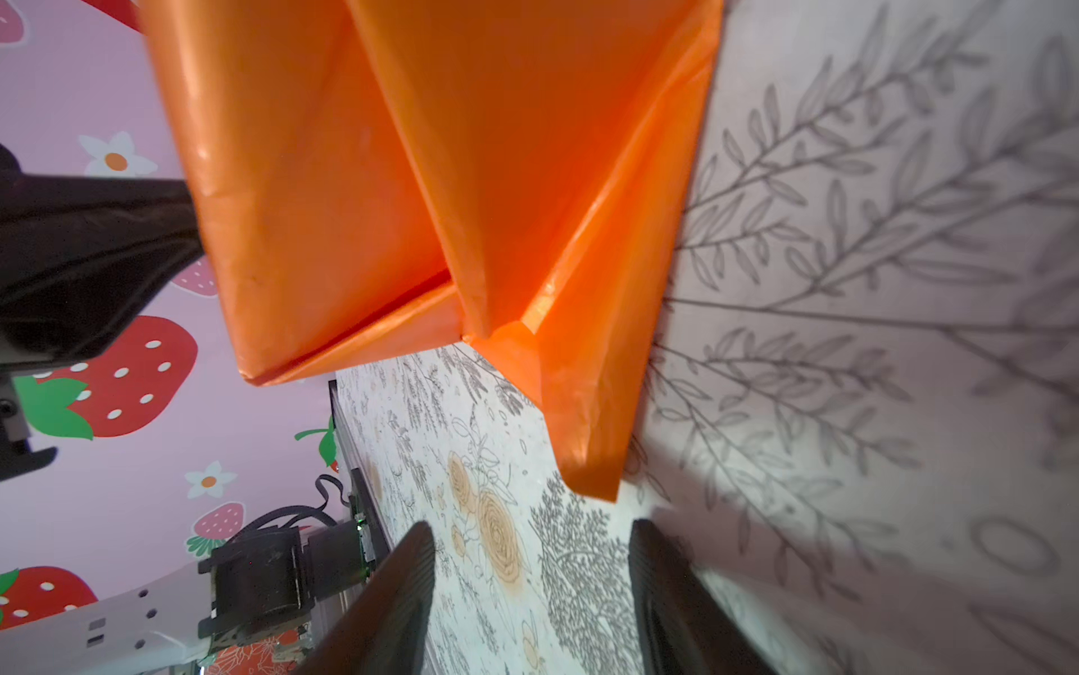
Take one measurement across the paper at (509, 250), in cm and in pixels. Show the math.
Actual size ≈ 9.2 cm
Endpoints: (205, 250), (674, 250)
Size in the image = 674 − 205 = 469 px
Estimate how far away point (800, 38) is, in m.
0.06
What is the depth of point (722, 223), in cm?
7.2
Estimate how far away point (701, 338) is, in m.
0.08
